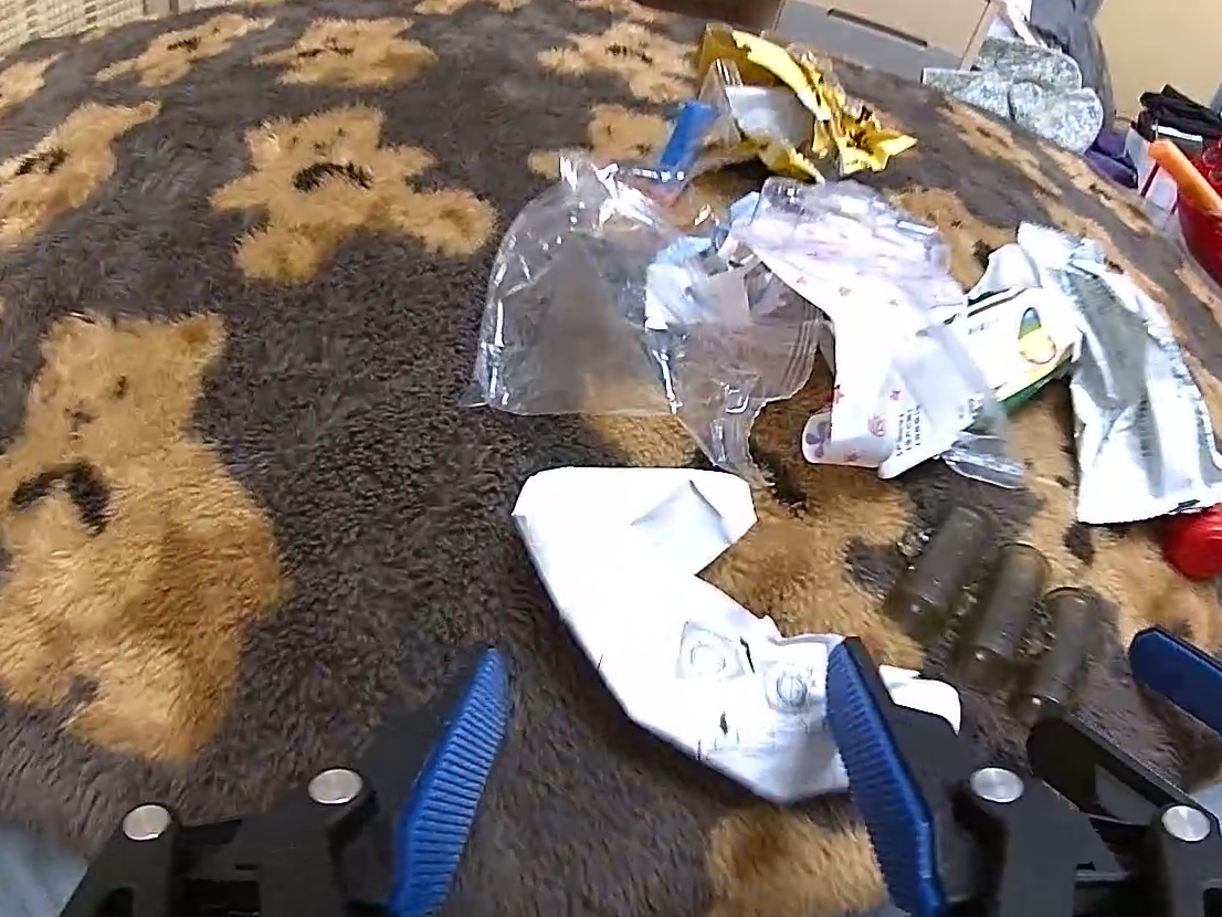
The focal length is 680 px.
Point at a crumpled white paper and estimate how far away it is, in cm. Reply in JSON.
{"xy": [671, 610], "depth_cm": 13.0}
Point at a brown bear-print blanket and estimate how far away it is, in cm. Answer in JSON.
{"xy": [117, 455], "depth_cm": 13.5}
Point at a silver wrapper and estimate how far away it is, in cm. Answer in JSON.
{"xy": [1134, 390], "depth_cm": 20.7}
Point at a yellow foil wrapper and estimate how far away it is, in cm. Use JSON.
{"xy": [812, 95], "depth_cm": 24.9}
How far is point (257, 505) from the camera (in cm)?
13.9
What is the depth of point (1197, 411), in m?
0.198
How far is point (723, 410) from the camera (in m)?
0.167
